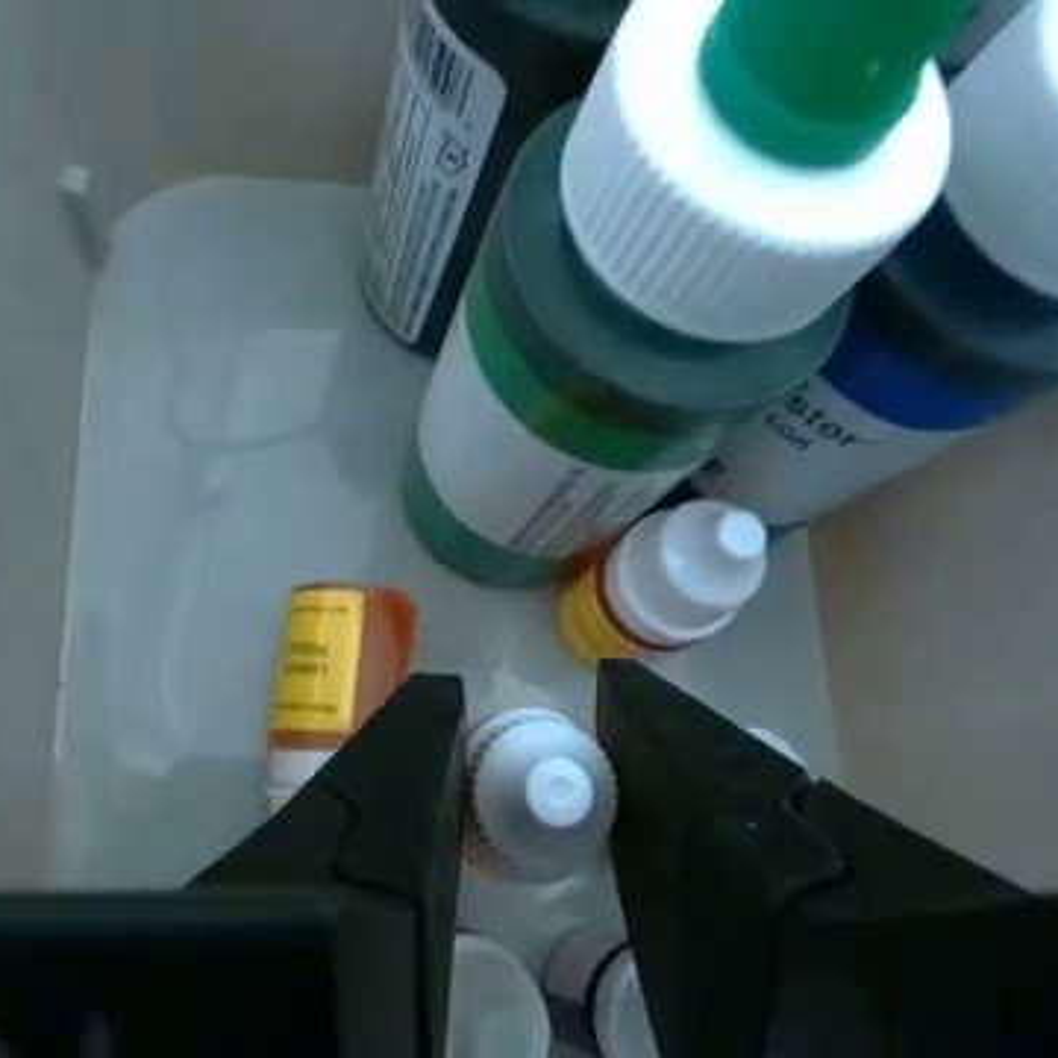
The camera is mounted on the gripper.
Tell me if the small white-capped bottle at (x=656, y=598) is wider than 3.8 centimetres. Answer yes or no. No.
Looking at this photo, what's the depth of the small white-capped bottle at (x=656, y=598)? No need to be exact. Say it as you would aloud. Twelve centimetres.
